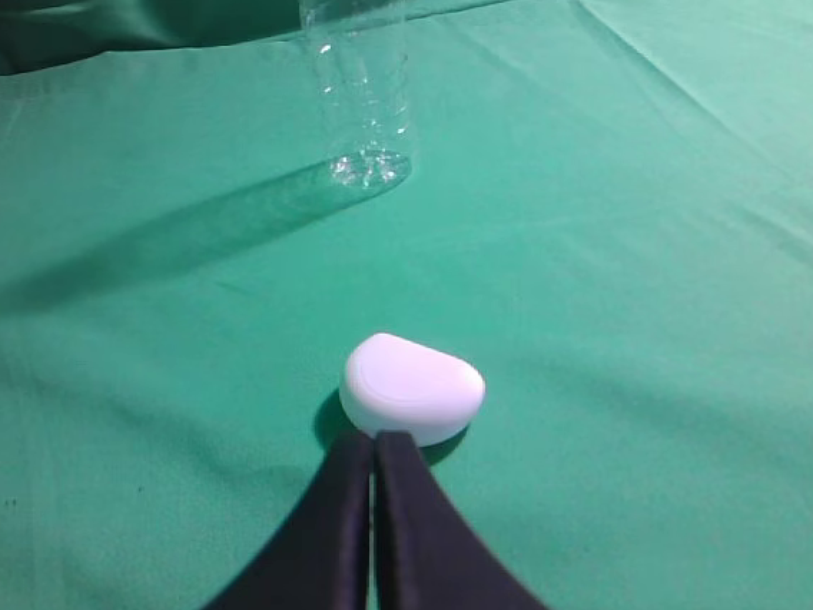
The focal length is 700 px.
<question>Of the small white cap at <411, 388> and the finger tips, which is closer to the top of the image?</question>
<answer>the small white cap at <411, 388></answer>
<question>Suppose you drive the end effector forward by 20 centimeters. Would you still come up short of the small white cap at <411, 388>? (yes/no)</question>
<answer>no</answer>
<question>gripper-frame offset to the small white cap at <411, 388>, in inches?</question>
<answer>right 0.6, down 2.2, forward 5.4</answer>
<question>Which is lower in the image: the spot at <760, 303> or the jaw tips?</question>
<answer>the jaw tips</answer>
